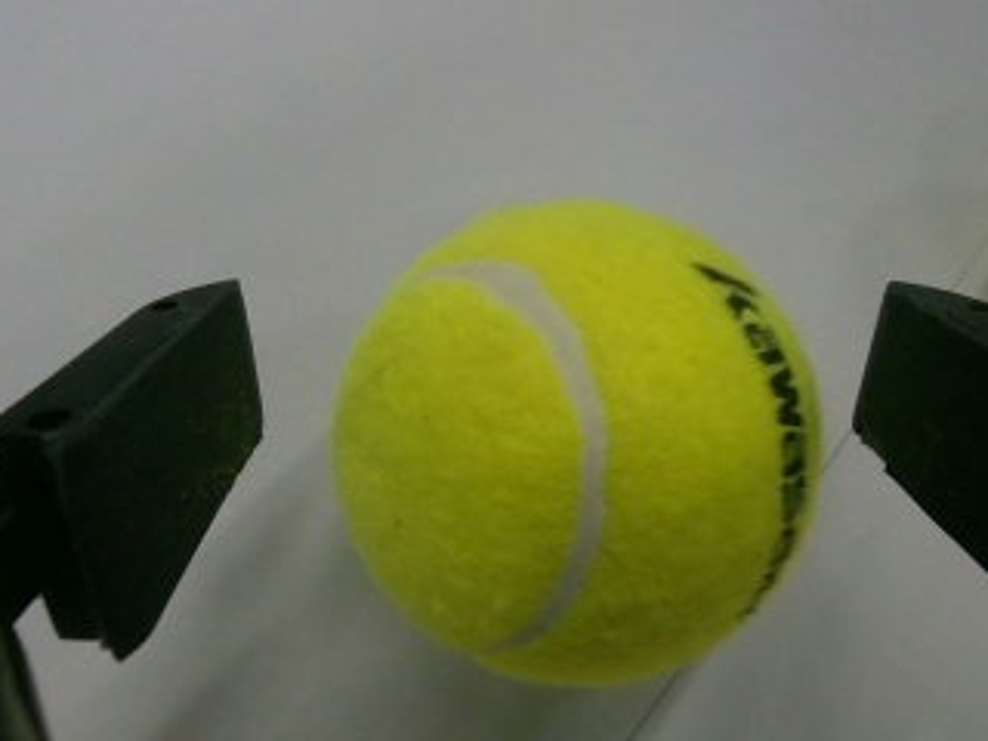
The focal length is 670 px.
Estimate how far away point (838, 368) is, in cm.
14.8
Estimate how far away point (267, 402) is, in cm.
12.7
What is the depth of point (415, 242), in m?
0.14
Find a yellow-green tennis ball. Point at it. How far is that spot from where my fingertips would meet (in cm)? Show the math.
Where the fingertips would meet: pixel (545, 341), depth ≈ 10.8 cm
Yellow-green tennis ball: pixel (575, 427), depth ≈ 6.7 cm
Forward = object depth − fingertip depth = 6.7 − 10.8 = -4.1 cm
Right of the fingertips ≈ 0.1 cm
Down from the fingertips ≈ 1.0 cm
Straight-line distance = √(forward² + right² + down²) = √((-4.1)² + 0.1² + 1.0²) = 4.2 cm
